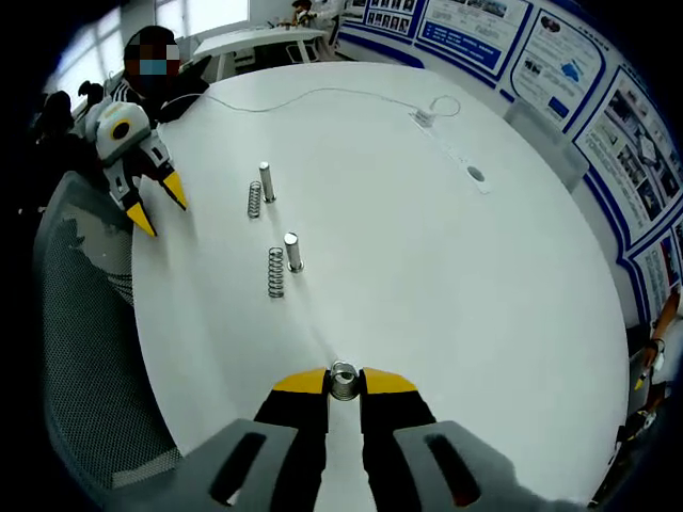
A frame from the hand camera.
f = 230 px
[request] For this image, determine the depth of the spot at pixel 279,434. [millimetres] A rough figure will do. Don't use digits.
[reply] Forty-nine millimetres.
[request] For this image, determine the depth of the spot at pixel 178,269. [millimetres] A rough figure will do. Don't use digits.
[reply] Two hundred fifteen millimetres.
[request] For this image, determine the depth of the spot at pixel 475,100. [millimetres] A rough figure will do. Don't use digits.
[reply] Six hundred forty-one millimetres.
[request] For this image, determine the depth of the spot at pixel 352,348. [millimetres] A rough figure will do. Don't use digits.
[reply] Two hundred nine millimetres.
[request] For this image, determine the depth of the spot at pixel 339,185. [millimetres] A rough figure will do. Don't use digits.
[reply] Two hundred ninety-six millimetres.
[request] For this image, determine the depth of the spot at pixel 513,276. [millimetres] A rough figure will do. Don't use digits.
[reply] Two hundred seventy-four millimetres.
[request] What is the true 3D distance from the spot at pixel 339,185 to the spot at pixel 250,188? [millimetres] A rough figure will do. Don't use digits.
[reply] One hundred twenty-three millimetres.
